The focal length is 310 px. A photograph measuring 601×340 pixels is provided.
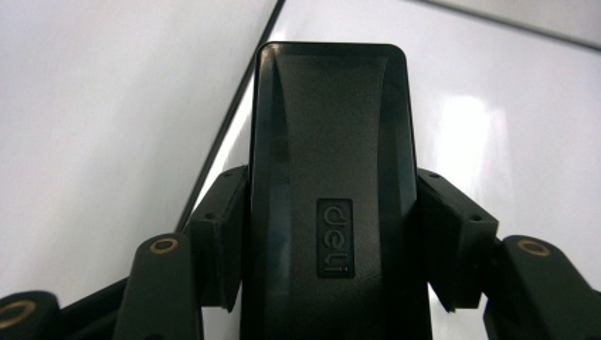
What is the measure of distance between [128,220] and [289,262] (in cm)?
8.1

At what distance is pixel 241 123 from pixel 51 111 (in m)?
0.085

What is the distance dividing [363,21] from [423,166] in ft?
0.236

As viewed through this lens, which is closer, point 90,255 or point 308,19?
point 90,255

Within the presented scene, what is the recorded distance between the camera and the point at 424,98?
0.426 ft

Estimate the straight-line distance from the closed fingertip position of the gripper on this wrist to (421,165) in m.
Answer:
0.041

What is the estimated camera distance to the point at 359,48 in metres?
0.091

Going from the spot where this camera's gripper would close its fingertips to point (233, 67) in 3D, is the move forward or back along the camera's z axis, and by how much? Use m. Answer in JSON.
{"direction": "forward", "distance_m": 0.025}

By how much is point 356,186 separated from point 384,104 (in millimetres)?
26

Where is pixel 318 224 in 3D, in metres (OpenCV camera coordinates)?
(0.004, 0.014, 0.077)

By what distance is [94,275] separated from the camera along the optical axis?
11.6 centimetres

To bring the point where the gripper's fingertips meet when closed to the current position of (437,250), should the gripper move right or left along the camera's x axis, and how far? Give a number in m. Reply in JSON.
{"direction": "right", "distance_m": 0.022}

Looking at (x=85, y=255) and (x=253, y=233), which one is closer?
(x=253, y=233)

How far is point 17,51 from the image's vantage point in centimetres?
14.2

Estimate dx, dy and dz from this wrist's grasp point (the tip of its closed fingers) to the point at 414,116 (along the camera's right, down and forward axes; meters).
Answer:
(0.038, -0.030, 0.014)

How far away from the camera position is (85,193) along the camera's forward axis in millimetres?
124

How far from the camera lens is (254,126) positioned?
0.280 feet

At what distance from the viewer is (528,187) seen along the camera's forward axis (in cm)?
12.0

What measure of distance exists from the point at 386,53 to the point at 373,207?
0.152 feet

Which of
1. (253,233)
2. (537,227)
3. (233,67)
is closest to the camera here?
(253,233)

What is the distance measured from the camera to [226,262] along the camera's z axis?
6.7 centimetres

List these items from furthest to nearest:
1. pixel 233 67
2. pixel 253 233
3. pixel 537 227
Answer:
pixel 233 67, pixel 537 227, pixel 253 233

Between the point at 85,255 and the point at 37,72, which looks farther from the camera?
the point at 37,72

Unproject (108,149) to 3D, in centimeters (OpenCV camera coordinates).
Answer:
(-8.1, -0.9, 12.9)

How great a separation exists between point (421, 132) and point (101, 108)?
13.8cm

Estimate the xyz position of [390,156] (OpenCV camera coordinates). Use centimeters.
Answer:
(2.4, -0.4, 8.3)

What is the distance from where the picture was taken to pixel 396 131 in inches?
3.35
